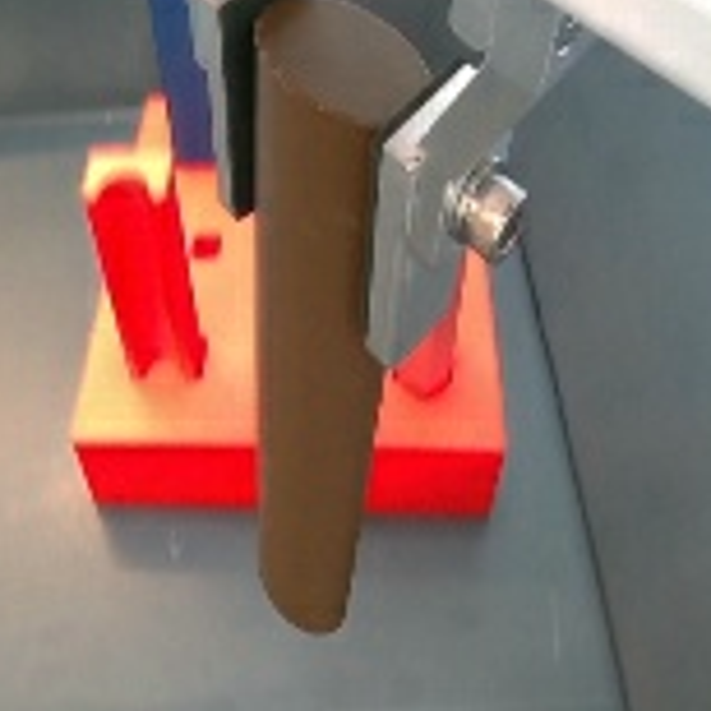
Pixel 639,468 appears at a camera distance of 15 in.
Relative to the camera, pixel 270,445 sits at a depth of 7 in.
Pixel 168,6 has a depth from the camera of 16 in.
Pixel 657,694 appears at a camera distance of 14 in.
